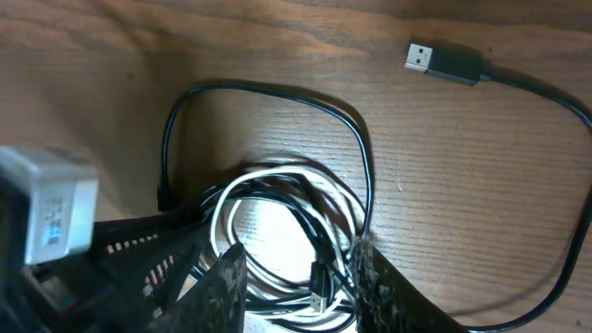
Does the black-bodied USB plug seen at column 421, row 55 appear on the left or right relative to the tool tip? Right
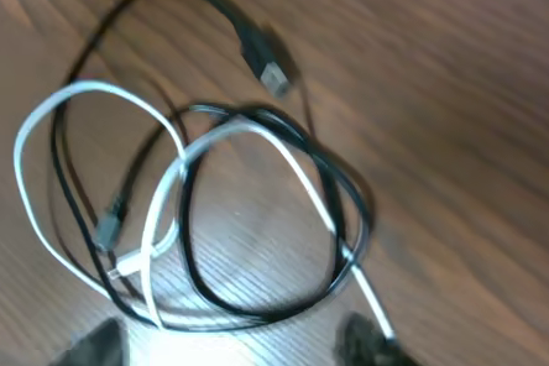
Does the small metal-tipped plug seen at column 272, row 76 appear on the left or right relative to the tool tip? Right
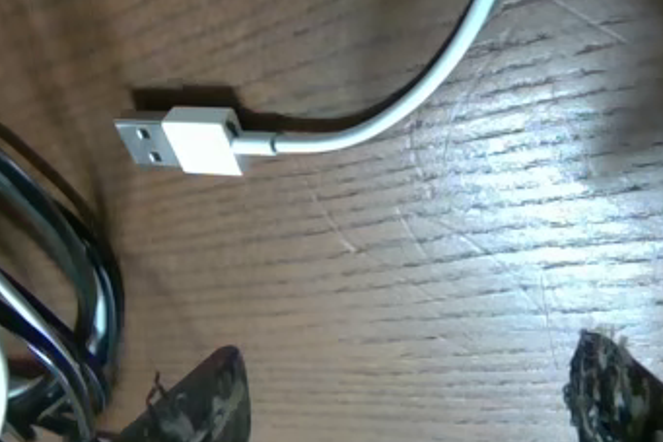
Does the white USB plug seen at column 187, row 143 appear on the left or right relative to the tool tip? Left
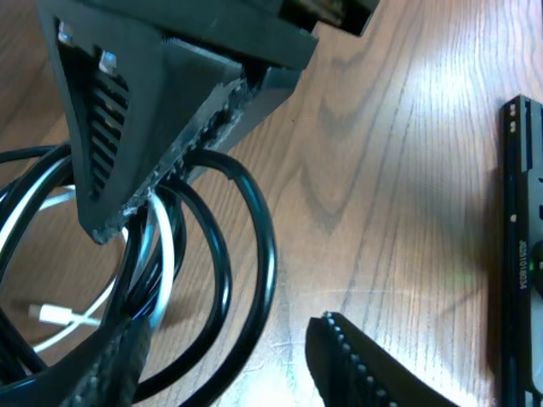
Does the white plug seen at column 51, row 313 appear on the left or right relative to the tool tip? Left
